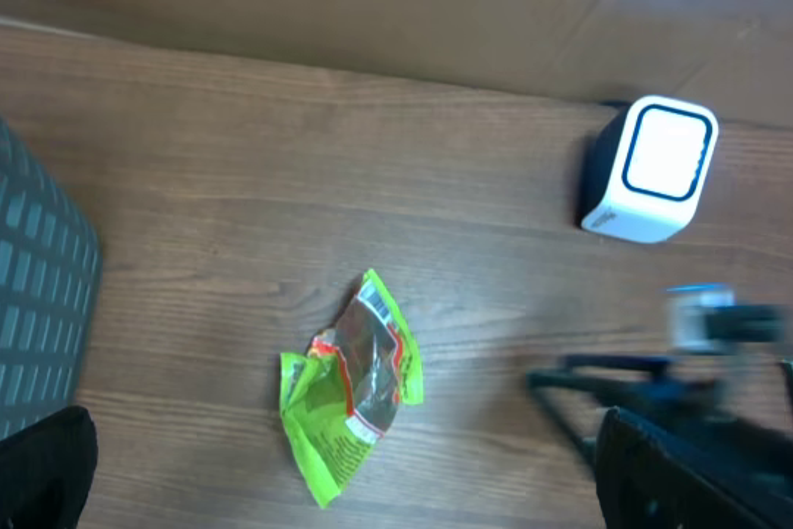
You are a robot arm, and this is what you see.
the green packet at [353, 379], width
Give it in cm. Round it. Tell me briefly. The breadth of the green packet at [353, 379] is about 10 centimeters.
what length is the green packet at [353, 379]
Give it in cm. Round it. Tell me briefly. Judging from the image, the green packet at [353, 379] is about 15 centimeters long.
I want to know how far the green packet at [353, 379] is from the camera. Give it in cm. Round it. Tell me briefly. The z-distance from the camera to the green packet at [353, 379] is 40 centimeters.
